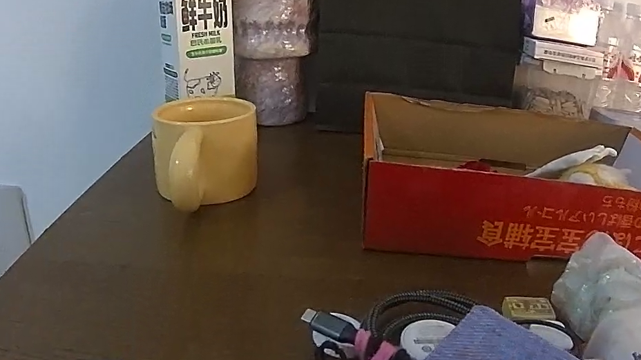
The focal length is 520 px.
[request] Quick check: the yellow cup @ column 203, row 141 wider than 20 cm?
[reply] no
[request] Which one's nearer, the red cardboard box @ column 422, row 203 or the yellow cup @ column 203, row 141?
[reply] the red cardboard box
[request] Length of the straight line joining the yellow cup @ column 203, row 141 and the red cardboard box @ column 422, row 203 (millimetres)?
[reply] 186 mm
